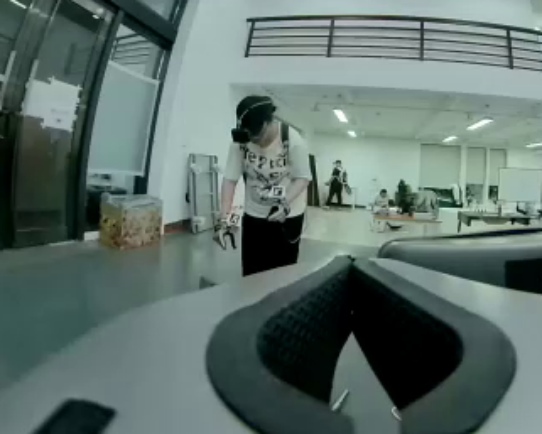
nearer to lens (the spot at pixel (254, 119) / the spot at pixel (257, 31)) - The spot at pixel (254, 119)
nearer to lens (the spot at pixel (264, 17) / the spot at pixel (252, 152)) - The spot at pixel (252, 152)
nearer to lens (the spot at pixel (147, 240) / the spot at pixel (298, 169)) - The spot at pixel (298, 169)
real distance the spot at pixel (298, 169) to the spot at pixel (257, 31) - 386 cm
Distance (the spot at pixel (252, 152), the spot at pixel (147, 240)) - 223 cm
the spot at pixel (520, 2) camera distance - 190 cm
